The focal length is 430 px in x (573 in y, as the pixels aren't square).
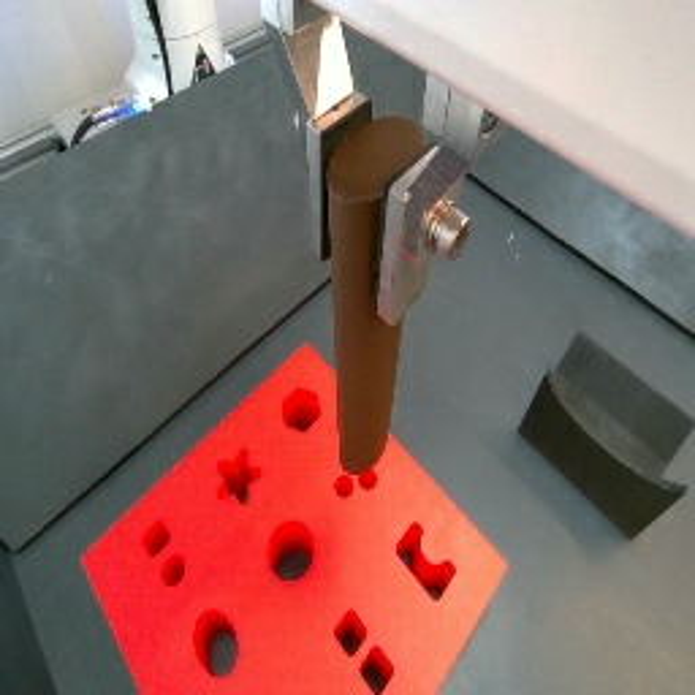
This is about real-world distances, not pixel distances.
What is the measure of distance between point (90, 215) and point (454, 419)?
381 millimetres

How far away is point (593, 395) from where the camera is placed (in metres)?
0.442

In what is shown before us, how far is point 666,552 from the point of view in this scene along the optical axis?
37.6 centimetres

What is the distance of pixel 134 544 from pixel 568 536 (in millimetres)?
371

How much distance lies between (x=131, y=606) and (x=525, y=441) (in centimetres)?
36.7

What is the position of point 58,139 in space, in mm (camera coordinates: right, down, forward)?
(-454, -256, 681)

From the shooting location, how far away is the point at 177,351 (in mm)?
432

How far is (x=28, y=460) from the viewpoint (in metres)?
0.368

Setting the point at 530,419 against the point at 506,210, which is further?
the point at 506,210

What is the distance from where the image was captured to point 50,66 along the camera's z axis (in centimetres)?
66.6

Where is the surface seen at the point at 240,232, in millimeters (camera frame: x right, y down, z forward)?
(-108, -97, 462)

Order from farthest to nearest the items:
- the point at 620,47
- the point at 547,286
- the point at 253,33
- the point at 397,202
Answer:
the point at 253,33 > the point at 547,286 > the point at 397,202 > the point at 620,47

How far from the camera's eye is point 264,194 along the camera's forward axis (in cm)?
47.5

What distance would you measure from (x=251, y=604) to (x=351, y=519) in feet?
0.288

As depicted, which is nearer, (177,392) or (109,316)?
(109,316)

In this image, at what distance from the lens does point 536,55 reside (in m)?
0.065

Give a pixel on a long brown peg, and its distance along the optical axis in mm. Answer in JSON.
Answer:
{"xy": [362, 357], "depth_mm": 164}

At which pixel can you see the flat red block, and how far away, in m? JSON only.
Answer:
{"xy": [286, 557], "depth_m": 0.360}

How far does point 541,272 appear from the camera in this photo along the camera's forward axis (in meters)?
0.544
